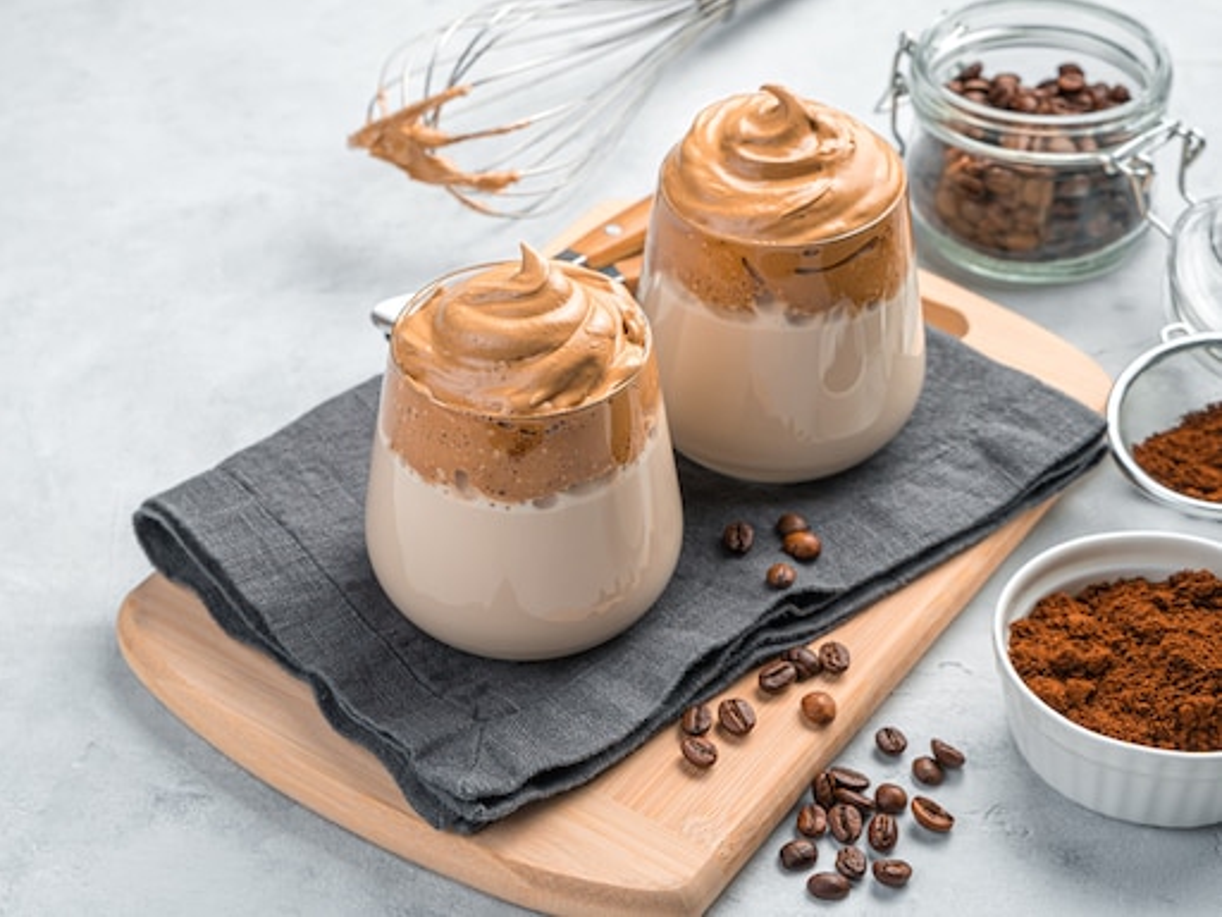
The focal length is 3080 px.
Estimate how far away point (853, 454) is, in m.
0.977
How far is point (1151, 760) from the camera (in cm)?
86.8
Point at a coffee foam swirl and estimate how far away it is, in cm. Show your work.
Pixel: (521, 337)
Endpoints: (392, 345), (645, 333)
Apparent size = √((645 - 392)² + (345 - 333)²) = 253 px
Actual size ≈ 7.1 cm
Distance from the camera = focal length × actual size / apparent size = 3080 × 7.1 / 253 = 86.4 cm
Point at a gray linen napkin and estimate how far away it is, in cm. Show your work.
Pixel: (636, 677)
Endpoints: (242, 641), (1101, 454)
Apparent size = √((1101 - 242)² + (641 - 454)²) = 879 px
Actual size ≈ 26.9 cm
Distance from the camera = focal length × actual size / apparent size = 3080 × 26.9 / 879 = 94.3 cm
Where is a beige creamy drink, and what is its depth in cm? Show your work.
Pixel: (523, 464)
Endpoints: (523, 249), (523, 655)
Apparent size = 655 - 249 = 406 px
Actual size ≈ 11.6 cm
Distance from the camera = focal length × actual size / apparent size = 3080 × 11.6 / 406 = 88.0 cm
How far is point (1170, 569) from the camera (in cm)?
92.3
